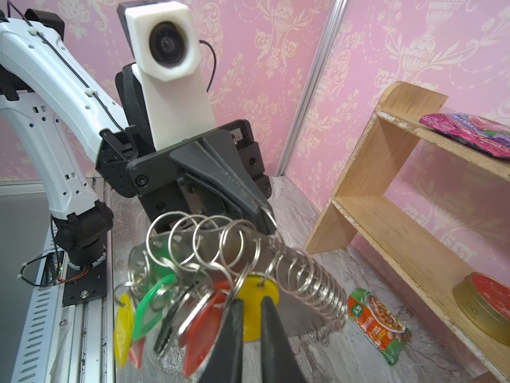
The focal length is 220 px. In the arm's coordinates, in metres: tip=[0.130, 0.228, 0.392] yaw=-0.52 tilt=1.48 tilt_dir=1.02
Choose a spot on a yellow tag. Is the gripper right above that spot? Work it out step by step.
Yellow tag: at (254, 318)
Going straight down, the gripper lands at: (248, 309)
Offset right in the image: about 0.003 m
Offset up in the image: about -0.002 m
Image right, in the arm's axes = (cos(yaw), sin(yaw)) = (cos(-0.52), sin(-0.52)) = (0.868, -0.497)
Image up, in the arm's axes = (-sin(yaw), cos(yaw)) = (0.497, 0.868)
Move = offset right * image right + offset up * image up = 0.003 * (0.868, -0.497) + (-0.002) * (0.497, 0.868) = (0.002, -0.003) m
New position = tip + move = (0.130, 0.228) + (0.002, -0.003) = (0.132, 0.225) m
Distance to move = sqrt(0.002^2 + (-0.003)^2) = 0.004 m
Lined up (within 0.02 m)? 0.004 < 0.02, so yes
